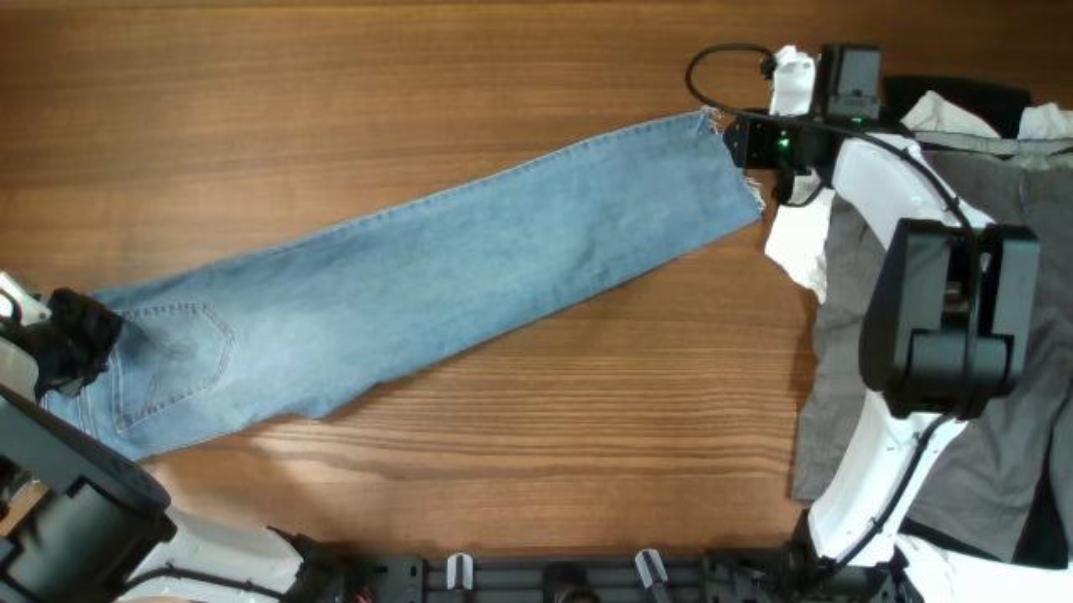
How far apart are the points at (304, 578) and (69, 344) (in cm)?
33.1
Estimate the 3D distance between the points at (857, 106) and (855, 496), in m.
0.37
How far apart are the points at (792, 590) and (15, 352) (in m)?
0.70
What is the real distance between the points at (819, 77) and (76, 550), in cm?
74.6
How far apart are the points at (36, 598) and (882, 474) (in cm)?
58.6
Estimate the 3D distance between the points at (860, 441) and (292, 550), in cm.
49.7
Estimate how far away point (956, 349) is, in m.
0.53
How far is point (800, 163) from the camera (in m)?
0.82
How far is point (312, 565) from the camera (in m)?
0.69
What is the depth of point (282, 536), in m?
0.70
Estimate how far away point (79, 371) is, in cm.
78.9
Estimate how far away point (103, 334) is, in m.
0.78
